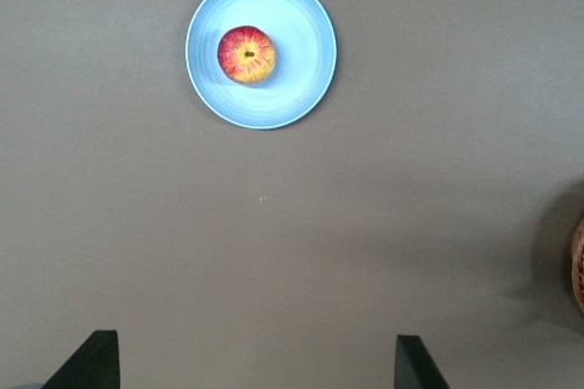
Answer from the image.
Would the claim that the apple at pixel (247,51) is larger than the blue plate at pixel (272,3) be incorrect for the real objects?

yes

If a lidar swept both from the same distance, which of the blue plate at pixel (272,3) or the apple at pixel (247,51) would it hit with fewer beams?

the apple

